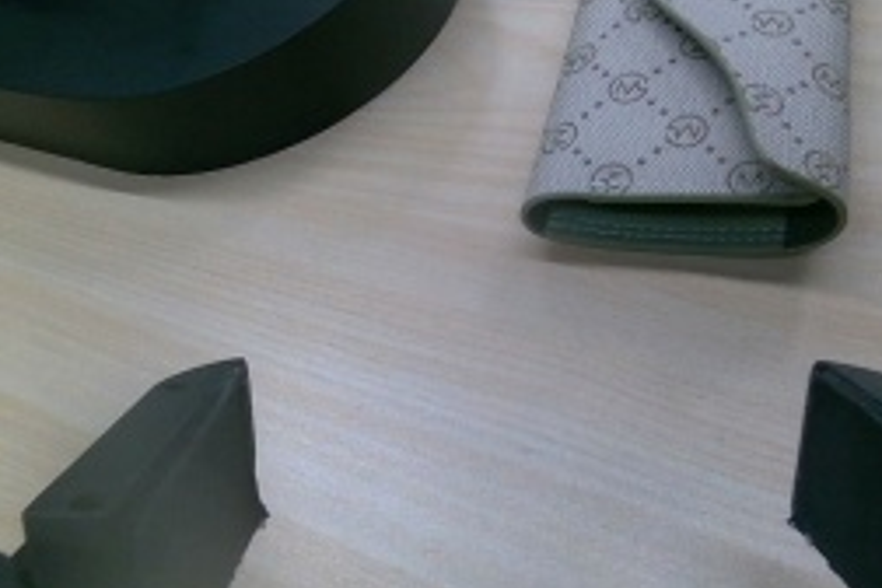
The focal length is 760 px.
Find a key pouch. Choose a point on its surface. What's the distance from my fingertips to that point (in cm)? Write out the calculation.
Where the fingertips would meet: pixel (517, 400), depth ≈ 11.2 cm
Key pouch: pixel (698, 85), depth ≈ 16.1 cm
Forward = object depth - fingertip depth = 16.1 - 11.2 = 4.9 cm
Right of the fingertips ≈ 4.2 cm
Down from the fingertips ≈ -6.4 cm
Straight-line distance = sqrt(forward^2 + right^2 + down^2) = sqrt(4.9^2 + 4.2^2 + (-6.4)^2) = 9.1 cm
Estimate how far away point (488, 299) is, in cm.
17.2
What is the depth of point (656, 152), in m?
0.16
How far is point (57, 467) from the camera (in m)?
0.18
